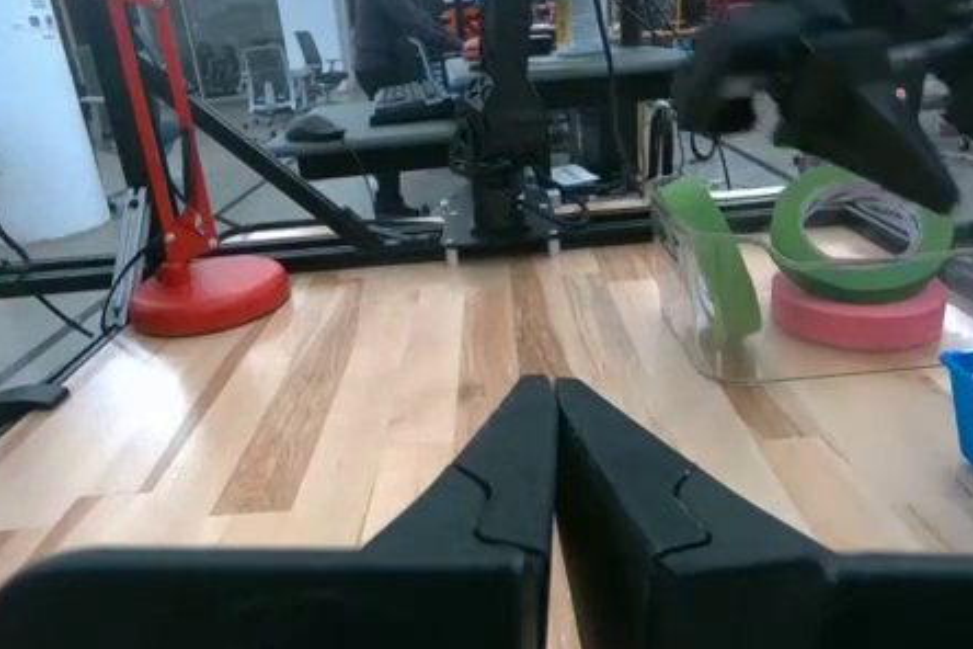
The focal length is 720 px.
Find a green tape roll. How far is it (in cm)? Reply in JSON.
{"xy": [735, 305], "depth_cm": 46.3}
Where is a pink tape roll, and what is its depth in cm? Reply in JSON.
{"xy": [895, 325], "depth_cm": 48.3}
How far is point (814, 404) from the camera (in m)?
0.438
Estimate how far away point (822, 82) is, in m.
0.294
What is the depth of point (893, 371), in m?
0.466
